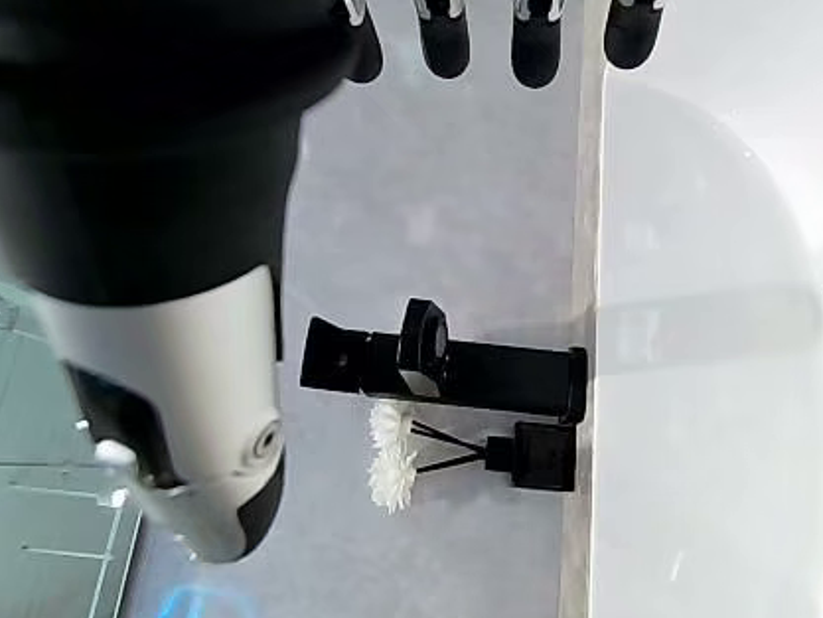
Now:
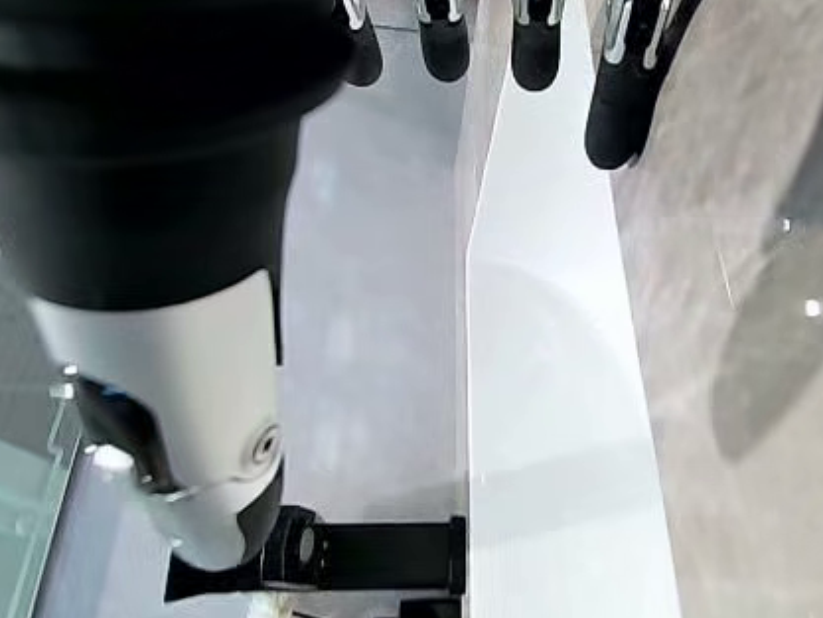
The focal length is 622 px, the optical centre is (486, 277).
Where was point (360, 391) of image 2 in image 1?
[478, 225]
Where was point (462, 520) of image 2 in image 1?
[584, 351]
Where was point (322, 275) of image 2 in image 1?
[442, 104]
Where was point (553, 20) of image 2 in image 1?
on the gripper
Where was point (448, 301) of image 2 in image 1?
[574, 139]
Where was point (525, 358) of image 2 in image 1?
[669, 188]
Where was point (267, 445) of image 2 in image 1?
on the gripper
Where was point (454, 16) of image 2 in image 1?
on the gripper
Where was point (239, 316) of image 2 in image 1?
on the gripper
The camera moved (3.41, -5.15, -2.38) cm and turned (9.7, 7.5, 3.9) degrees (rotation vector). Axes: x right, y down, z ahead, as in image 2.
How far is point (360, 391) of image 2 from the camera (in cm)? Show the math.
Match in image 1: (478, 225)
Lens distortion: small
With the camera's turn undone = (478, 225) rotated by (-9.7, -7.5, -3.9) degrees = (396, 334)
Disparity in y = 334 − 391 = -57 px
Pixels from centre = 334 − 277 = 57 px
Depth = (focal length × move down − pixels from centre × move ahead) ÷ disparity = (622 × (-5.15) − 57 × (-2.38)) ÷ (-57) = (-3203.3 − (-135.66)) ÷ (-57) = -3067.64 ÷ (-57) = 53.8 cm
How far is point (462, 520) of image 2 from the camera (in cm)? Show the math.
Match in image 1: (584, 351)
Lens distortion: small
With the camera's turn undone = (584, 351) rotated by (-9.7, -7.5, -3.9) degrees = (512, 455)
Disparity in y = 455 − 520 = -65 px
Pixels from centre = 455 − 277 = 178 px
Depth = (focal length × move down − pixels from centre × move ahead) ÷ disparity = (622 × (-5.15) − 178 × (-2.38)) ÷ (-65) = (-3203.3 − (-423.64)) ÷ (-65) = -2779.66 ÷ (-65) = 42.8 cm
